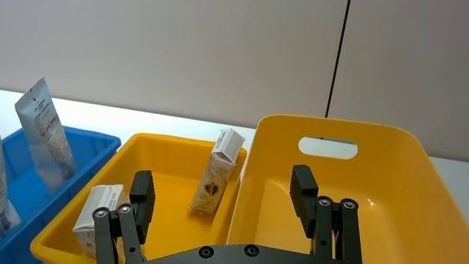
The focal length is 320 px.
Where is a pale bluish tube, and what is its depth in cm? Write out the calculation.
Location: (45, 125)
Endpoints: (27, 141), (64, 128)
Span in pixels = sqrt((64 - 27)^2 + (141 - 128)^2) = 39 px
Actual span ≈ 5.1 cm
Distance = focal length * actual span / span in pixels = 320 * 5.1 / 39 = 41.8 cm
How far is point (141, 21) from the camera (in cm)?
59.1
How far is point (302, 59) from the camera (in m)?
0.524
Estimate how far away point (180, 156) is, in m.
0.498
